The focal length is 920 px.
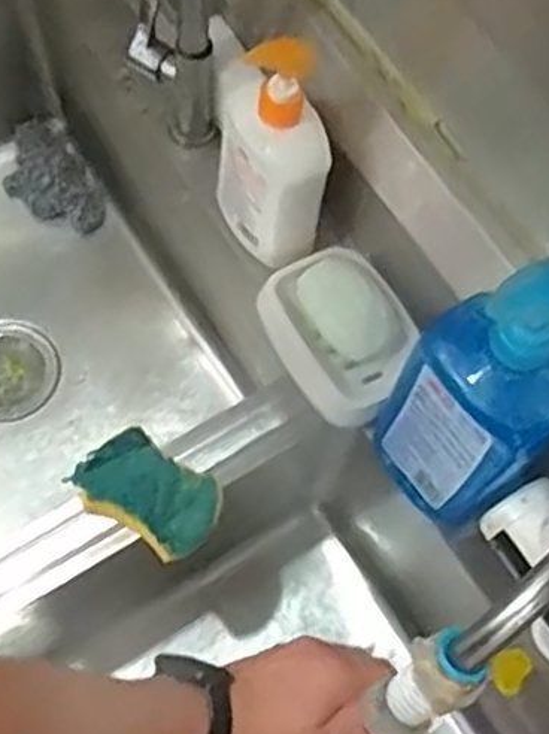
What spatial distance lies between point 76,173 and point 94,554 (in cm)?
53.3

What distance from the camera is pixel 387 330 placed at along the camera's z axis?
0.697 meters

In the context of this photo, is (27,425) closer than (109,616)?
No

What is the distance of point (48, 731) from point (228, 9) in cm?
57.0

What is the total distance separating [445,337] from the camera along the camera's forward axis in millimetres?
552

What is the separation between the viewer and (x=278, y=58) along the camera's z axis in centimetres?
62.2

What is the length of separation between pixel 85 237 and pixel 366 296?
0.458 meters

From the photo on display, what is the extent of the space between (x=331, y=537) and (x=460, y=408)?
37.0 cm

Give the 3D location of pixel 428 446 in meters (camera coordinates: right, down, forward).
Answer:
(0.105, 0.055, 0.629)

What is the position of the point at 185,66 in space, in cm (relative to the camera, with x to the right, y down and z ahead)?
(-7.1, -23.9, 76.2)

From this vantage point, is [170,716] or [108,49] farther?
[108,49]

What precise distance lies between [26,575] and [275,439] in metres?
0.209

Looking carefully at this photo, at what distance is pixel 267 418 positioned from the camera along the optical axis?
709 mm

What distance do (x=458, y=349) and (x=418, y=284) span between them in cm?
20.9

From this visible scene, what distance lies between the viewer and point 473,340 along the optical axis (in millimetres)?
538

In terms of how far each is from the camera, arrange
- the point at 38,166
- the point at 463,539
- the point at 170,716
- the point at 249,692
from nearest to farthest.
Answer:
the point at 170,716
the point at 249,692
the point at 463,539
the point at 38,166

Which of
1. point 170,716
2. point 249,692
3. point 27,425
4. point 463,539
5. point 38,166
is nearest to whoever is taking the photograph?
point 170,716

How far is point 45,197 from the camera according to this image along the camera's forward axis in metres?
1.032

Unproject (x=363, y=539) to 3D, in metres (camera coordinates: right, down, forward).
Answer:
(0.083, 0.161, 0.857)

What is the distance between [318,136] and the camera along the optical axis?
66.0 cm

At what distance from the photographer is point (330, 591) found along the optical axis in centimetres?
89.2

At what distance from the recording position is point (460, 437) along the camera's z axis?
57.9 cm

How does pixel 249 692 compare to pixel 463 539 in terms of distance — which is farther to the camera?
pixel 463 539
